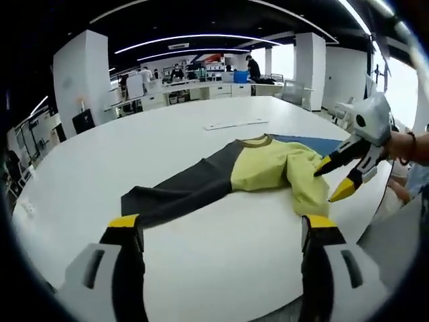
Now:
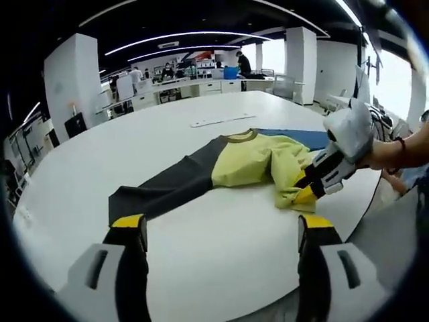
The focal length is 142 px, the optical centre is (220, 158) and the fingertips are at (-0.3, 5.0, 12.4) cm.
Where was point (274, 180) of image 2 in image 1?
[291, 185]
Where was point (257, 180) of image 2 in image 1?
[274, 184]
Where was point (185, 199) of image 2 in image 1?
[203, 202]
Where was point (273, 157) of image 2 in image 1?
[289, 163]
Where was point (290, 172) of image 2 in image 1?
[306, 178]
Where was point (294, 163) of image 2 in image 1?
[309, 168]
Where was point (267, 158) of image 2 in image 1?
[283, 164]
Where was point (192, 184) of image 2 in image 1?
[210, 187]
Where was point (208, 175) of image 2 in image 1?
[227, 178]
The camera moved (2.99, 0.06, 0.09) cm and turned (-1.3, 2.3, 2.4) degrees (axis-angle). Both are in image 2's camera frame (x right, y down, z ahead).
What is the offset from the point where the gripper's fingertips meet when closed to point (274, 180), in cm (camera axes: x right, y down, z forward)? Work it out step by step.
Same point in image 1: (291, 185)
Lens distortion: too large to triangulate
Estimated depth ≈ 26.6 cm
Right of the camera ≈ 10.6 cm
Down from the camera ≈ 4.3 cm
From the fingertips = (right, down, depth) - fingertips = (10.6, 4.3, 26.6) - (-0.3, 5.0, 12.4) = (10.9, -0.7, 14.2) cm
Between the fingers? no
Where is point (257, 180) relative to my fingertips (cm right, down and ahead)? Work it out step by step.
Same point in image 1: (274, 184)
Lens distortion: too large to triangulate
Estimated depth ≈ 28.9 cm
Right of the camera = (x - centre x) * depth / focal length = (257 - 220) * 28.9 / 142 = 7.5 cm
Down from the camera = (y - centre y) * depth / focal length = (180 - 158) * 28.9 / 142 = 4.5 cm
From the fingertips = (right, down, depth) - fingertips = (7.5, 4.5, 28.9) - (-0.3, 5.0, 12.4) = (7.8, -0.5, 16.5) cm
Between the fingers? no
